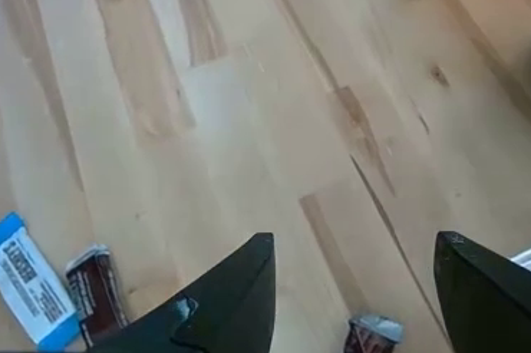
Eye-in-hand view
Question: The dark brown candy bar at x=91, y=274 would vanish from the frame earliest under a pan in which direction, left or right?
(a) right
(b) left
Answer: (a) right

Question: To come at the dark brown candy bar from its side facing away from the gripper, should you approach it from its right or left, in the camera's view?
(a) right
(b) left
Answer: (b) left

